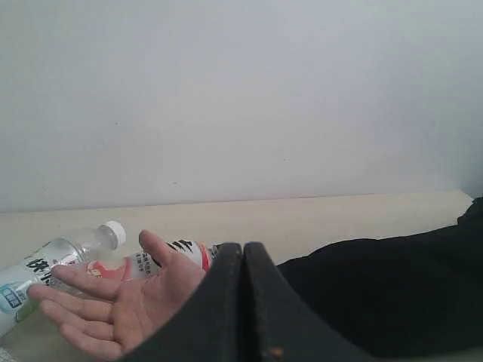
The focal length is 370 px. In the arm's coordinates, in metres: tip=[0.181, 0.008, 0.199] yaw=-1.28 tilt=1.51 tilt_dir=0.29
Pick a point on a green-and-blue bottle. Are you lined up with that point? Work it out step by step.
Green-and-blue bottle: at (38, 275)
Spot straight below the gripper: below the image
Offset right in the image ≈ -0.236 m
Offset up in the image ≈ 0.246 m
Image right, in the arm's axes = (cos(yaw), sin(yaw)) = (cos(-1.28), sin(-1.28)) = (0.287, -0.958)
Image up, in the arm's axes = (-sin(yaw), cos(yaw)) = (0.958, 0.287)
Move = offset right * image right + offset up * image up = -0.236 * (0.287, -0.958) + 0.246 * (0.958, 0.287) = (0.168, 0.297) m
Goal = tip + move = (0.181, 0.008) + (0.168, 0.297) = (0.349, 0.305) m
Length of the move = sqrt(0.168^2 + 0.297^2) = 0.341 m
Lined up (within 0.02 m)? 0.341 >= 0.02, so no
